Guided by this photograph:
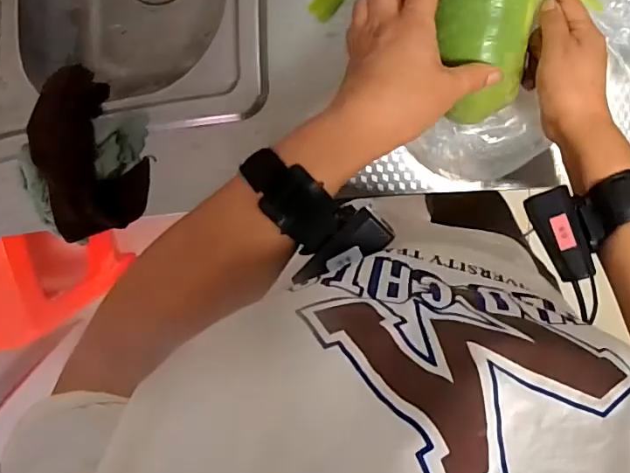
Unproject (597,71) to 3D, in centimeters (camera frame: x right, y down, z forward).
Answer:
(20.1, -12.8, 34.5)

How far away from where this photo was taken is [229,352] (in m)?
0.239

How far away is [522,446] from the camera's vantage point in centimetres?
19.9

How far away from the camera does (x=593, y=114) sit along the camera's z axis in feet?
1.119

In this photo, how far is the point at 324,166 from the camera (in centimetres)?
32.3

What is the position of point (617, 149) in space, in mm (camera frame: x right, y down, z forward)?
(206, -65, 328)

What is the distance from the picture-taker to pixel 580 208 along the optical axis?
0.345 m

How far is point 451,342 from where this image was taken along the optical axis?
0.781 feet

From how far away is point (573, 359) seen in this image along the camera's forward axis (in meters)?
0.224

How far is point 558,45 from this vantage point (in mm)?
355

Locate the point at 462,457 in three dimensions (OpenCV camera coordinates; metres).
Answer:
(0.055, 0.087, 0.192)

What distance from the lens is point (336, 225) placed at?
13.46 inches
